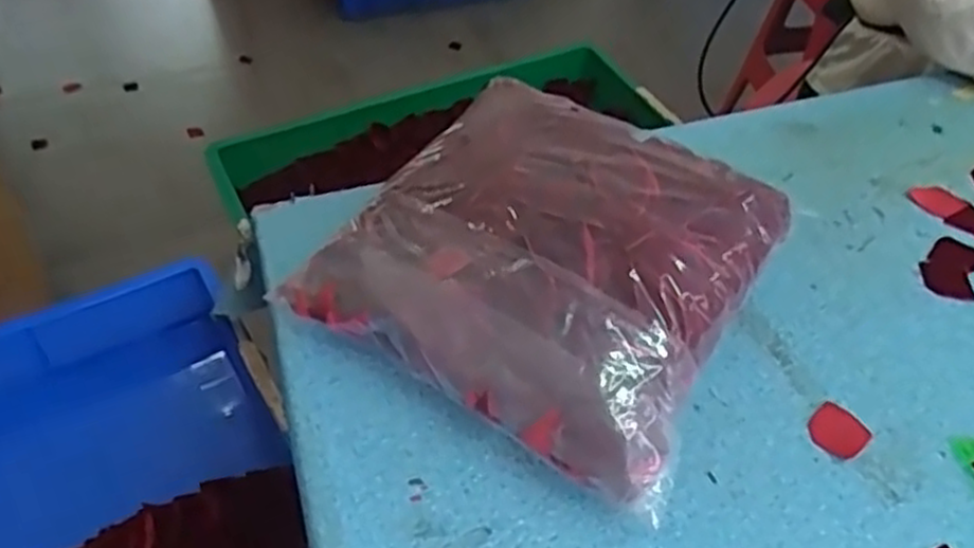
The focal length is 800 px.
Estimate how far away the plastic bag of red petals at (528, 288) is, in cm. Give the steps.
Opposite edges: (290, 275), (661, 471)
Physical size ≈ 27.7 cm
Size in the image = √((661 − 290)² + (471 − 275)²) = 420 px
Distance from the camera = focal length × physical size / size in the image = 800 × 27.7 / 420 = 52.8 cm
